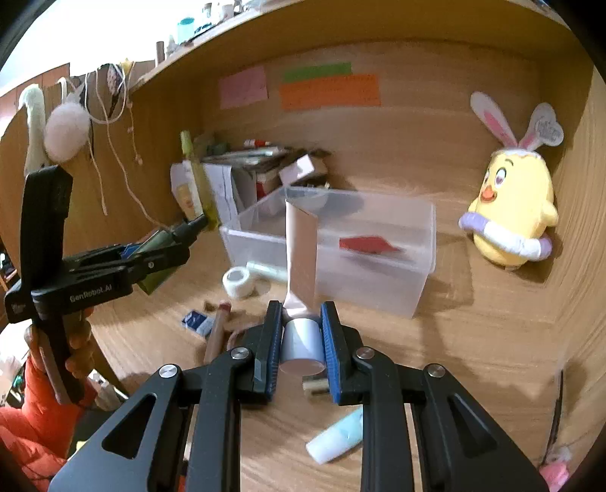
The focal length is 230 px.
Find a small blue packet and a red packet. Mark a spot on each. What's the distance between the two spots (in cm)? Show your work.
Small blue packet: pixel (197, 322), depth ≈ 25.5 cm
Red packet: pixel (367, 244), depth ≈ 31.6 cm
Offset across the image ≈ 23.8 cm
Depth offset = 31.6 − 25.5 = 6.1 cm
Straight-line distance = √(offset across the image² + depth offset²) = √(23.8² + 6.1²) = 24.6 cm
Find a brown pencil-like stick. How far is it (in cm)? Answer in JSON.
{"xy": [215, 333], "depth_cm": 22.9}
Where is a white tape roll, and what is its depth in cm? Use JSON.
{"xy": [239, 282], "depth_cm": 28.4}
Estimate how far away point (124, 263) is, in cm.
13.5
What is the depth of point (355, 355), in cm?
7.7
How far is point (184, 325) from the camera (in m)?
0.255
